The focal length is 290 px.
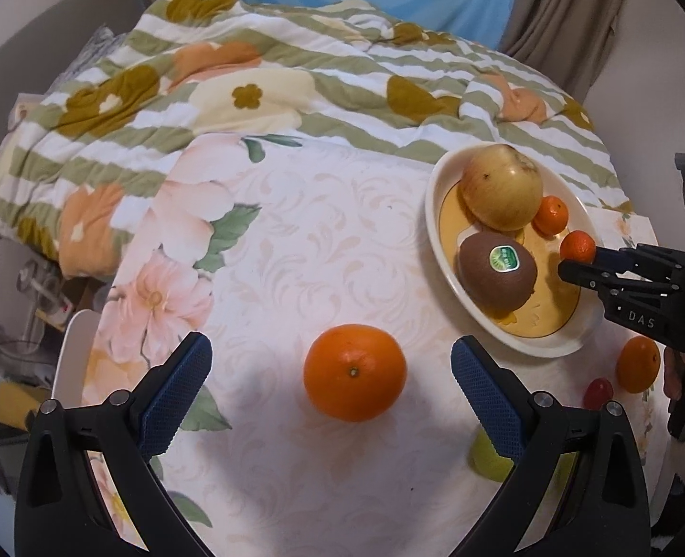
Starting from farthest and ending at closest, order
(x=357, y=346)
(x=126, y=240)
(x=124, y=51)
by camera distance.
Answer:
1. (x=124, y=51)
2. (x=126, y=240)
3. (x=357, y=346)

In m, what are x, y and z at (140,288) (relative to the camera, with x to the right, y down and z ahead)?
(-0.161, 0.012, 0.195)

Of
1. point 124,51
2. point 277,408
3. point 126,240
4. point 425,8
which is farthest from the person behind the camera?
point 425,8

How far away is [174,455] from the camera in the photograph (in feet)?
0.507

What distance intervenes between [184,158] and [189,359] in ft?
0.773

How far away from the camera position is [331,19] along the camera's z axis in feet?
2.146

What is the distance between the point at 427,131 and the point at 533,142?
365mm

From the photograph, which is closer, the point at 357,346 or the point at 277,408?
the point at 357,346

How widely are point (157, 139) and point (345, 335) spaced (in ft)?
2.033

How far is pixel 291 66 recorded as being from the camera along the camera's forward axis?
23.56 inches

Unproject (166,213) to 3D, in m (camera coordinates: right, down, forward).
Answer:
(-0.154, -0.054, 0.220)

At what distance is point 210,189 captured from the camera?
0.767 ft

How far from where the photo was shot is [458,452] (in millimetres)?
171

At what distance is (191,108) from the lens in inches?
19.50

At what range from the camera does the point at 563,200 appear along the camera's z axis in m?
0.236

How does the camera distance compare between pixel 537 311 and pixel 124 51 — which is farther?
pixel 124 51

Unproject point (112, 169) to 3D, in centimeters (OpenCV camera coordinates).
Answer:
(-50.4, -22.6, 46.4)

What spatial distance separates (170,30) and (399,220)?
95.1 centimetres

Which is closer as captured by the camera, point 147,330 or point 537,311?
point 147,330

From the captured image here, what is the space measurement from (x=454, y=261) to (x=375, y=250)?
63mm

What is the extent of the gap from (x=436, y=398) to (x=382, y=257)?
0.368ft

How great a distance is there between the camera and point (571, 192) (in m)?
0.228

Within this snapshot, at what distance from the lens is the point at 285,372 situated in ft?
0.611
